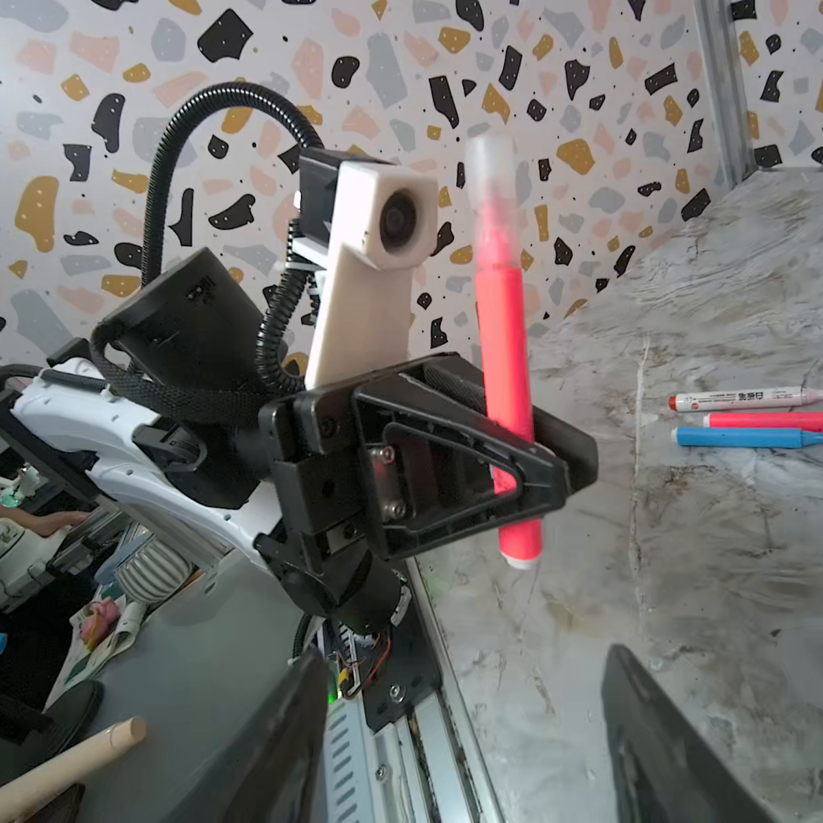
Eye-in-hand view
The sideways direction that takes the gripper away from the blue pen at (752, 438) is left.
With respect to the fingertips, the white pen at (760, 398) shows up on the right side of the frame.
